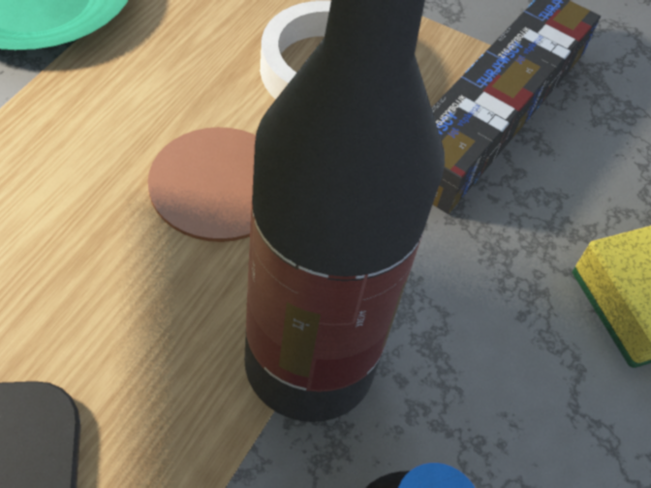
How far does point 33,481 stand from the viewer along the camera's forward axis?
419mm

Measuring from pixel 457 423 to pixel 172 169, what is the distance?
0.243 metres

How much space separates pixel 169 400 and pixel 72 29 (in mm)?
298

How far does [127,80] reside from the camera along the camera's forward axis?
1.962 feet

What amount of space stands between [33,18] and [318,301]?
389 millimetres

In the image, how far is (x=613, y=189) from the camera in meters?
0.587

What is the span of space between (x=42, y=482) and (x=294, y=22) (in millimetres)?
369

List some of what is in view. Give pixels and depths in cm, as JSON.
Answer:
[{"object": "box", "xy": [507, 90], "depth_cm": 57.4}, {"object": "coaster", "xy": [205, 183], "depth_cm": 54.7}]

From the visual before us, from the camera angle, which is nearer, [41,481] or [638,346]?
[41,481]

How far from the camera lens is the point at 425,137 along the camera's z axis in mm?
310

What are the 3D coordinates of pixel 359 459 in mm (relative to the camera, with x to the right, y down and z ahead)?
(19, 117, 456)

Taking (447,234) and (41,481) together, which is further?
(447,234)

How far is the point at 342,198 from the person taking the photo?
0.307 m

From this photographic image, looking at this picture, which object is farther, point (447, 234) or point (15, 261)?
point (447, 234)

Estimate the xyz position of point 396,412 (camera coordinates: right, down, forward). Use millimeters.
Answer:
(40, 95, 474)

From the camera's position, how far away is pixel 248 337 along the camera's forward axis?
1.442ft

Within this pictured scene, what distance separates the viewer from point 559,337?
51.4 centimetres

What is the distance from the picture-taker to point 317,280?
34.6cm
